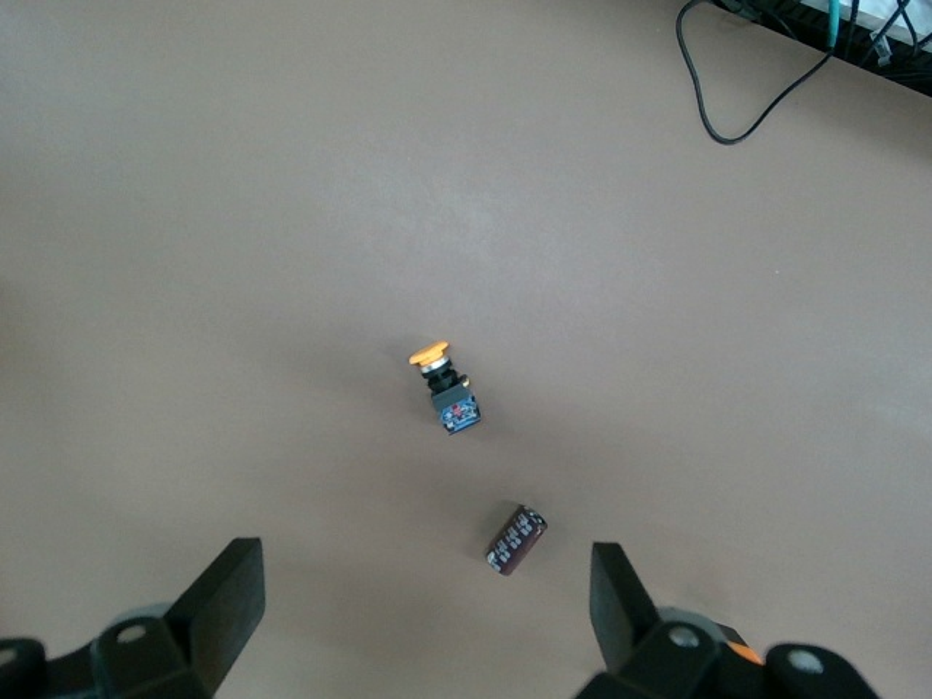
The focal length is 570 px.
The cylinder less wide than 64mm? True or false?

True.

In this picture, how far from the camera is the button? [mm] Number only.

509

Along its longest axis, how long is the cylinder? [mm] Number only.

68

